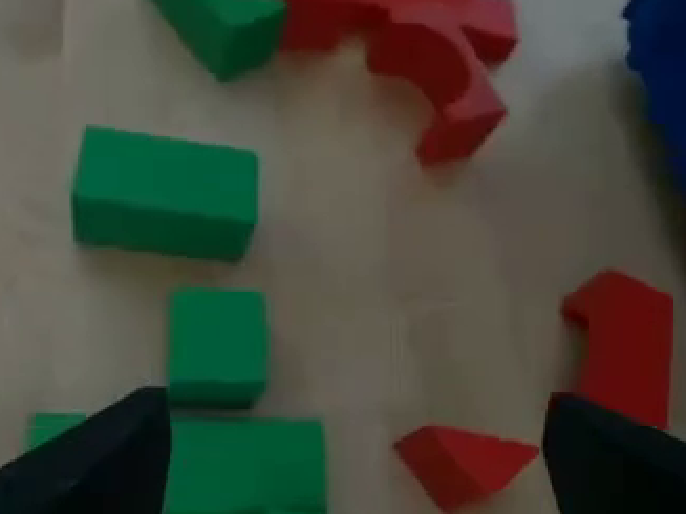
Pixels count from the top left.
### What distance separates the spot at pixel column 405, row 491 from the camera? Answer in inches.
9.1

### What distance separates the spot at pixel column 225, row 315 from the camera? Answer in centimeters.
21.2

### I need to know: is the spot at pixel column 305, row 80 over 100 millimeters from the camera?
Yes

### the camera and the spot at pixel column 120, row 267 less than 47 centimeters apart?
Yes

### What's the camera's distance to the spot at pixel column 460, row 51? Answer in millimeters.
294

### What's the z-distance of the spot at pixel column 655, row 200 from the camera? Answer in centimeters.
33.9

